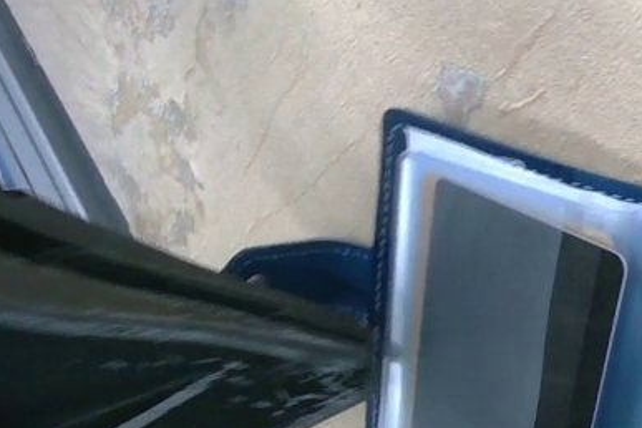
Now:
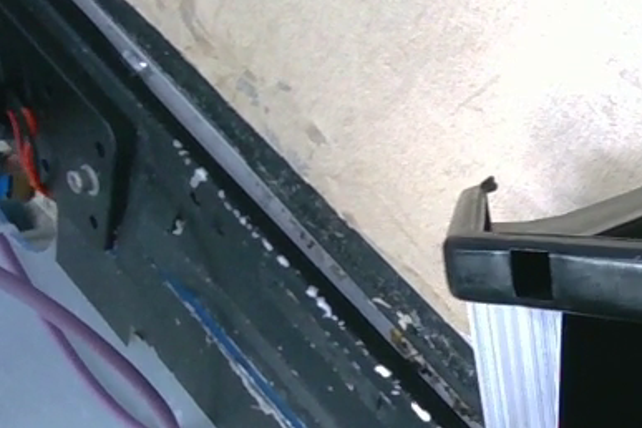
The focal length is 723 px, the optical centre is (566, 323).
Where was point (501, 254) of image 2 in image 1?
moved
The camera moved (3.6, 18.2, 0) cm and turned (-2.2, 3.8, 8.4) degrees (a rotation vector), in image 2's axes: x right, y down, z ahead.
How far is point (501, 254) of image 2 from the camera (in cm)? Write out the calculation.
Match in image 1: it moved, so can't triangulate
Depth ≈ 10.0 cm
